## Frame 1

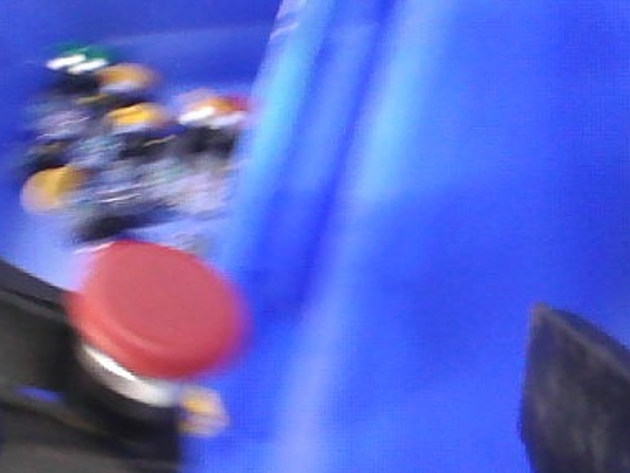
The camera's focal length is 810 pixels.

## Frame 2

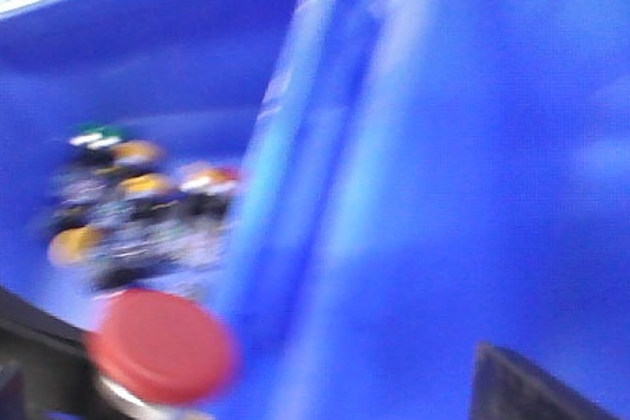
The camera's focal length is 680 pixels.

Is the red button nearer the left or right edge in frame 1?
Left.
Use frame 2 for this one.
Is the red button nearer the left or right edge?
Left.
